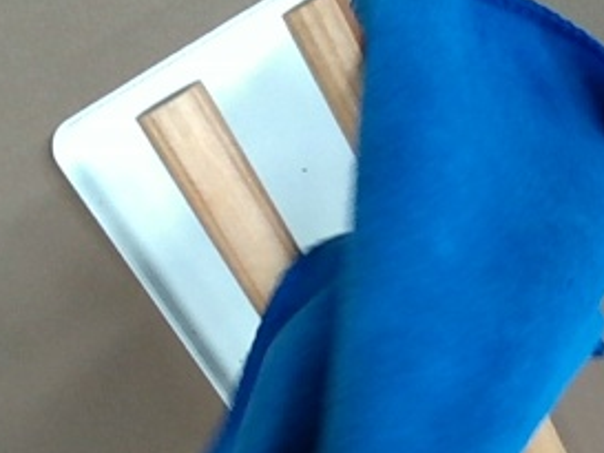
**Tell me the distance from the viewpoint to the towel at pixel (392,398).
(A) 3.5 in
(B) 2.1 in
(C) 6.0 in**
(C) 6.0 in

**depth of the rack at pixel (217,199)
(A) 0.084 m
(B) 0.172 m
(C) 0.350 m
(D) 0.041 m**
(B) 0.172 m

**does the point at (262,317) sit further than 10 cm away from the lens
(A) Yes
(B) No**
(A) Yes

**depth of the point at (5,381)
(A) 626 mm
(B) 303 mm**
(B) 303 mm

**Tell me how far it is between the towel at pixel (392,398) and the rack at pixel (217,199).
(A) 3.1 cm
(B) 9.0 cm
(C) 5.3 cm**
(C) 5.3 cm

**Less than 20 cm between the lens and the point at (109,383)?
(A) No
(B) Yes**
(A) No

